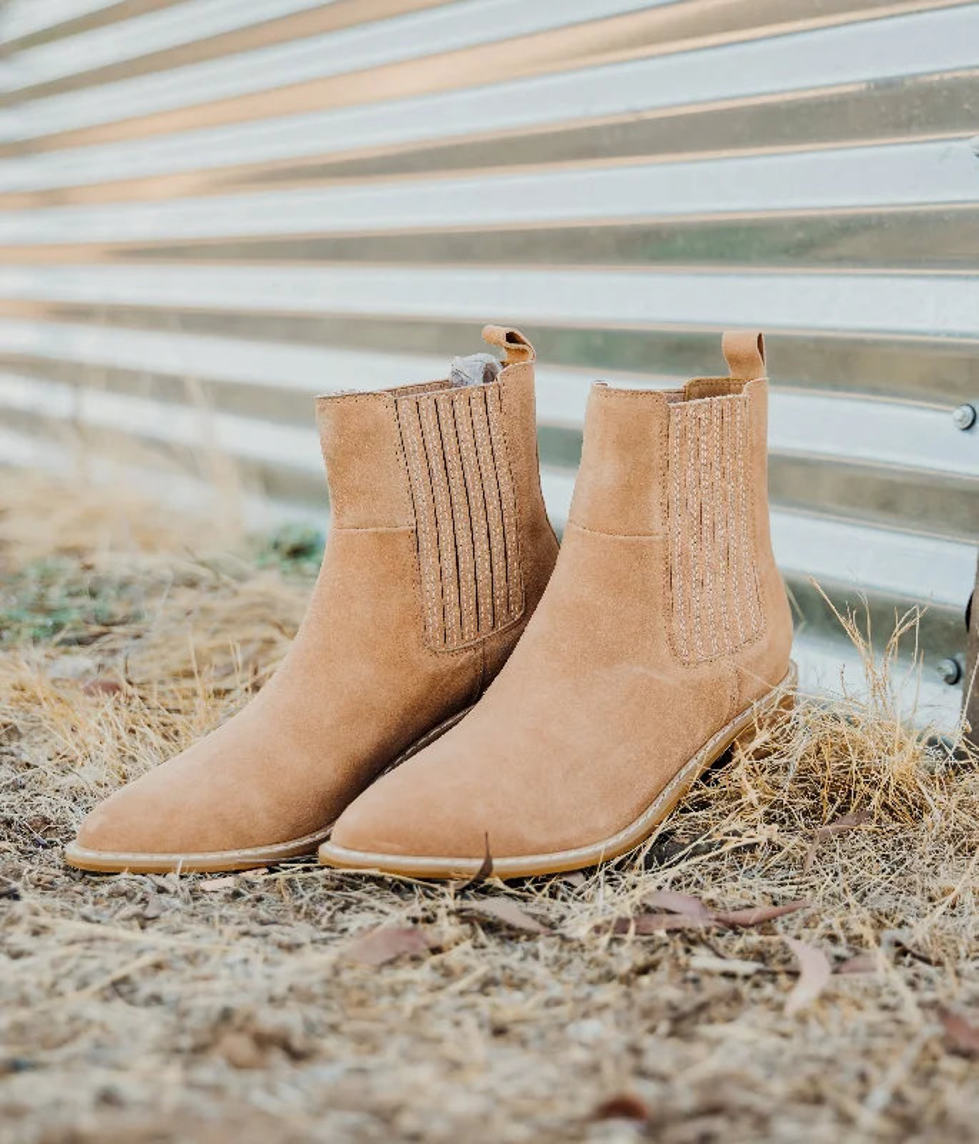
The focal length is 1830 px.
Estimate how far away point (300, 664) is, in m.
0.83
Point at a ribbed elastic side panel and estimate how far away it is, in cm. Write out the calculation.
Location: (711, 529)
Opposite edges: (708, 398), (713, 658)
Apparent span = sqrt((713 - 708)**2 + (658 - 398)**2) = 260 px
Actual span ~ 12.0 cm
Distance = focal length * actual span / apparent span = 1830 * 12.0 / 260 = 84.5 cm
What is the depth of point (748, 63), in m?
1.06
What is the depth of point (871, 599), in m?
1.06
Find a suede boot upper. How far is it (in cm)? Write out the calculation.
Location: (372, 618)
Opposite edges: (192, 867), (530, 348)
Apparent span = sqrt((530 - 192)**2 + (867 - 348)**2) = 619 px
Actual span ~ 27.9 cm
Distance = focal length * actual span / apparent span = 1830 * 27.9 / 619 = 82.5 cm
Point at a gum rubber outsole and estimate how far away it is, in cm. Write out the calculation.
Location: (603, 848)
Opposite edges: (329, 865), (792, 702)
Apparent span = sqrt((792 - 329)**2 + (865 - 702)**2) = 491 px
Actual span ~ 21.5 cm
Distance = focal length * actual span / apparent span = 1830 * 21.5 / 491 = 80.1 cm
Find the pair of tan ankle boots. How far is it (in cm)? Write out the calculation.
Location: (495, 641)
Opposite edges: (100, 870), (763, 452)
Apparent span = sqrt((763 - 100)**2 + (870 - 452)**2) = 784 px
Actual span ~ 35.2 cm
Distance = focal length * actual span / apparent span = 1830 * 35.2 / 784 = 82.2 cm
